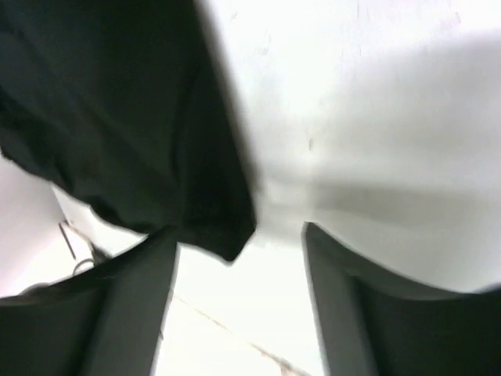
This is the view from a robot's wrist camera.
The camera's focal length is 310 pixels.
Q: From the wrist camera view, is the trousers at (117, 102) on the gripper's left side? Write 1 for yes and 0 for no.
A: 1
